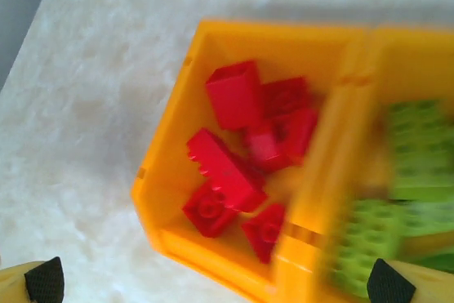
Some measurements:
From the wrist camera view, is the lime-filled orange bin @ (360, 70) on the gripper's left side? True or false? False.
Camera-to-lime-filled orange bin range? [centimetres] It's about 17.7 cm away.
in gripper frame, up/down to the lime-filled orange bin? [centimetres] Go 3.8 cm up.
